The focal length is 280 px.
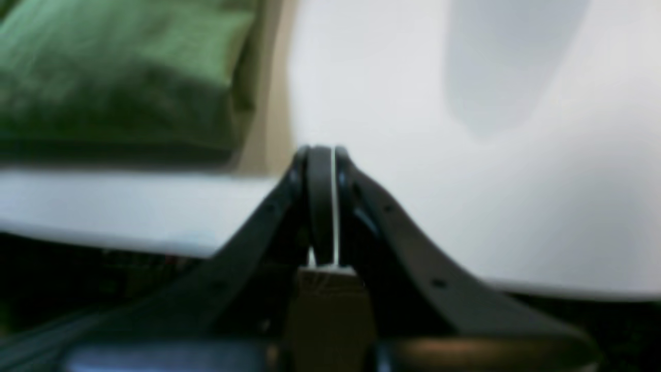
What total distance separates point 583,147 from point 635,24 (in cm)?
10.9

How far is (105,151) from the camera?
17.0 centimetres

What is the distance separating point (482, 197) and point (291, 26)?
16.7 cm

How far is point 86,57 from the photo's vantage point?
145 millimetres

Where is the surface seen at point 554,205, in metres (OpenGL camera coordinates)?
(0.146, -0.013, -0.184)

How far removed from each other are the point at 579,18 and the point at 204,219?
294 millimetres

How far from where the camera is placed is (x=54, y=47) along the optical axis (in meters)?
0.146

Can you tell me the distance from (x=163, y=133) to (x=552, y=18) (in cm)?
27.2

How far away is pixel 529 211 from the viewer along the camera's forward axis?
183 millimetres

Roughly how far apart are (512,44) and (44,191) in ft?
1.033

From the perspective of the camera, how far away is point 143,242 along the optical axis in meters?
0.166

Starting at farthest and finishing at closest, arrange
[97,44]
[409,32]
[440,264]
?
1. [409,32]
2. [97,44]
3. [440,264]

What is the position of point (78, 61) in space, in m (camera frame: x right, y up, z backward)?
(-0.132, 0.065, -0.145)

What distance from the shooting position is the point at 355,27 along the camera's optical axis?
188 millimetres

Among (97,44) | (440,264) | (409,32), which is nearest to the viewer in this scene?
(440,264)

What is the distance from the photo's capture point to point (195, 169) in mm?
172

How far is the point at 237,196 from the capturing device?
0.172 metres

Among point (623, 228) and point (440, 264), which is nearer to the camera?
point (440, 264)

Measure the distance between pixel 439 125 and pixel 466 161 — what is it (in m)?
0.029

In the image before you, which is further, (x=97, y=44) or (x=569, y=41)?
(x=569, y=41)

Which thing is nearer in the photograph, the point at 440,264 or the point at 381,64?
the point at 440,264

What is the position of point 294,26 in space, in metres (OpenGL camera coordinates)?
(-0.024, 0.105, -0.186)

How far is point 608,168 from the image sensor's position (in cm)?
18.9
